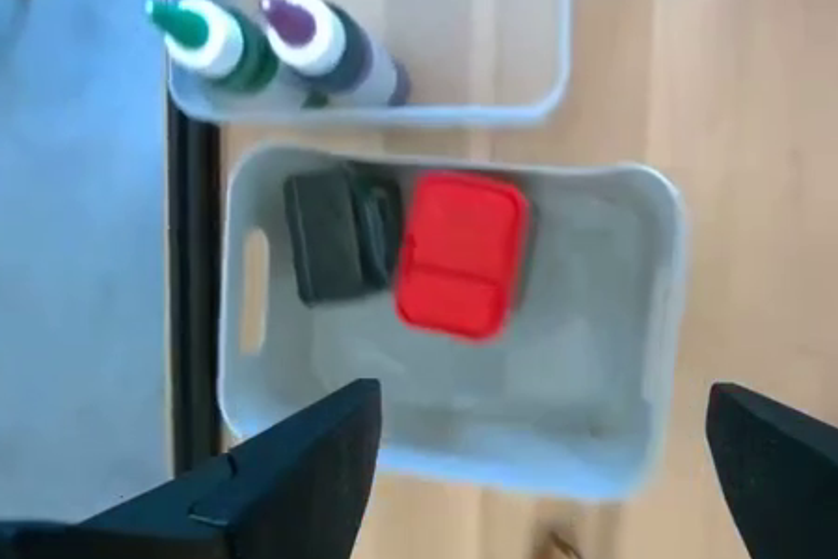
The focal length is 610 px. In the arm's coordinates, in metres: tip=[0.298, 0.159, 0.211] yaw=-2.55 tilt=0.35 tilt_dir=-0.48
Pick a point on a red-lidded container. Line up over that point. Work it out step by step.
Red-lidded container: at (470, 209)
Spot straight below the gripper: (577, 322)
Error right in the image ≈ -0.040 m
Error up in the image ≈ 0.051 m
Image right, in the arm's axes = (cos(yaw), sin(yaw)) = (cos(-2.55), sin(-2.55)) = (-0.830, -0.558)
Image up, in the arm's axes = (-sin(yaw), cos(yaw)) = (0.558, -0.830)
Move = error right × image right + error up × image up = -0.040 × (-0.830, -0.558) + 0.051 × (0.558, -0.830) = (0.062, -0.020) m
Goal = tip + move = (0.298, 0.159) + (0.062, -0.020) = (0.360, 0.139) m
Distance to move = √(0.062² + (-0.020)²) = 0.065 m
Lined up before the move (within 0.02 m)? 0.065 ≥ 0.02, so no
